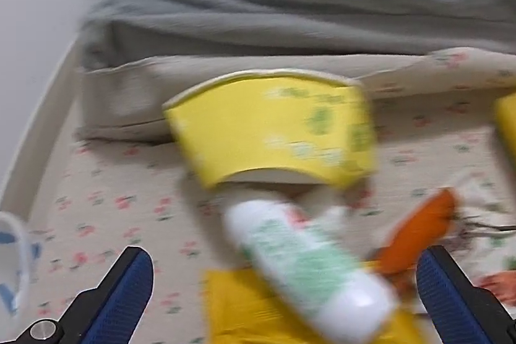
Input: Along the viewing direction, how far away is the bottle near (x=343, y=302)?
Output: I'd say 16.2cm.
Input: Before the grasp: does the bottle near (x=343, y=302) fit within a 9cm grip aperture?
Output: Yes.
